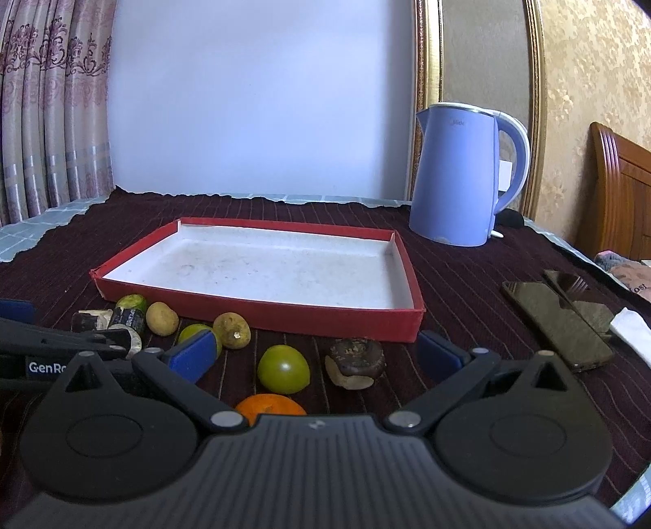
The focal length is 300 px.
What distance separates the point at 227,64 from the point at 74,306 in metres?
0.923

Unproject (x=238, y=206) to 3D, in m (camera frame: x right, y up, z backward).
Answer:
(-0.163, 0.108, -0.616)

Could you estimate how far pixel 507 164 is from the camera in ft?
2.339

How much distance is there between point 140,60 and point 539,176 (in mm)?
1477

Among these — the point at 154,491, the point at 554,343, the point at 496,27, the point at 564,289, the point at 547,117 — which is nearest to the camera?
the point at 154,491

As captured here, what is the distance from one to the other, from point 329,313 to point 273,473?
190 millimetres

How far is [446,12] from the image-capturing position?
1.929 ft

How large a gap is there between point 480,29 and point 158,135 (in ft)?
3.786

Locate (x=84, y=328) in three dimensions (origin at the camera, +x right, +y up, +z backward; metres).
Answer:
(-0.190, -0.057, -0.191)

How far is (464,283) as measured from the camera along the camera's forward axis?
33.4 centimetres

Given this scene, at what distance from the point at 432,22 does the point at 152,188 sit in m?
1.143

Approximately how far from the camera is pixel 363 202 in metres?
0.701

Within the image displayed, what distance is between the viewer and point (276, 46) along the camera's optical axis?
2.616 feet

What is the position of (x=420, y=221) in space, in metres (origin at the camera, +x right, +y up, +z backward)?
(0.177, 0.062, -0.495)

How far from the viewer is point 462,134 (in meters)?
0.408

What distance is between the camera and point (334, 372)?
0.633ft

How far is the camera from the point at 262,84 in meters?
0.856

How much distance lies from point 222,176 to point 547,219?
1113mm

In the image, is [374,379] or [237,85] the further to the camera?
[237,85]

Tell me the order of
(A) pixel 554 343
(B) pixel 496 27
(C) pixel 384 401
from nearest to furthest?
(C) pixel 384 401 → (A) pixel 554 343 → (B) pixel 496 27

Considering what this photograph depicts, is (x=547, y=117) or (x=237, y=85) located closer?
(x=547, y=117)

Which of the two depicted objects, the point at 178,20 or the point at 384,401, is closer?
the point at 384,401

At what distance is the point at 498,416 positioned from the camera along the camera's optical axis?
5.1 cm
